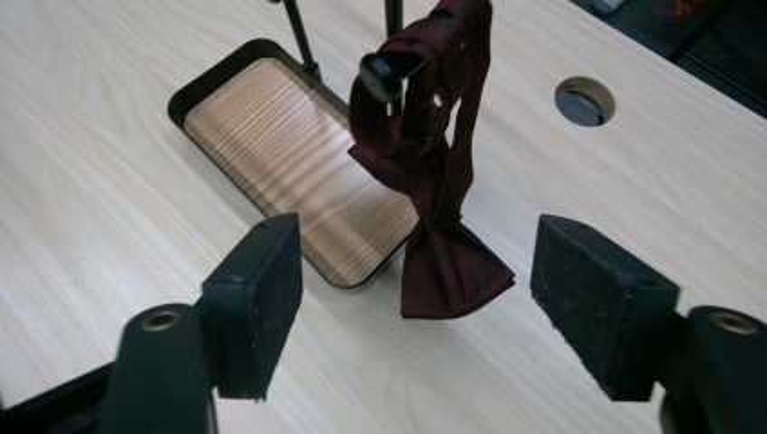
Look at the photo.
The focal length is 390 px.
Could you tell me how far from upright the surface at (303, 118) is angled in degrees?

89 deg

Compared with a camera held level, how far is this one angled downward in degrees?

70 deg

